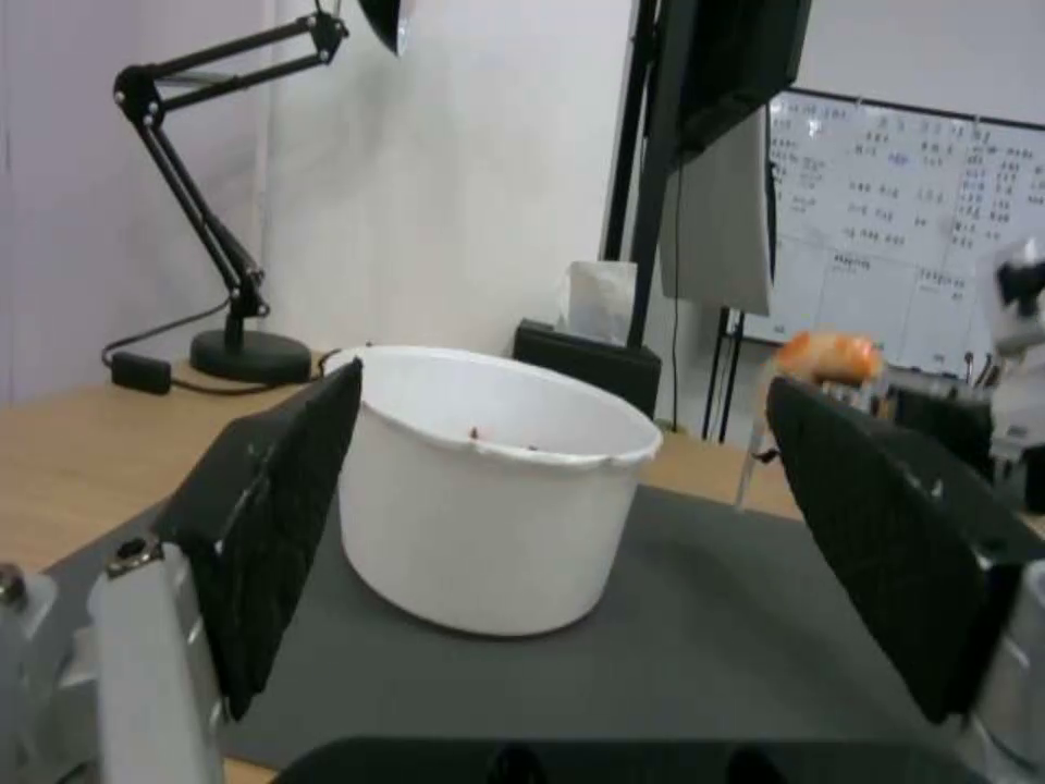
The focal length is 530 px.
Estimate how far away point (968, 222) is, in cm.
262.5
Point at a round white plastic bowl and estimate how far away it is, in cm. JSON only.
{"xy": [488, 482], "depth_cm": 27.7}
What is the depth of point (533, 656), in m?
0.304
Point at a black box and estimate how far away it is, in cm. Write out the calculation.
Pixel: (622, 371)
Edge pixels: (519, 326), (658, 387)
Size in the image = √((658 − 519)² + (387 − 326)²) = 152 px
Real size ≈ 19.7 cm
Depth = focal length × real size / size in the image = 530 × 19.7 / 152 = 68.7 cm
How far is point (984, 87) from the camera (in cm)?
258.1
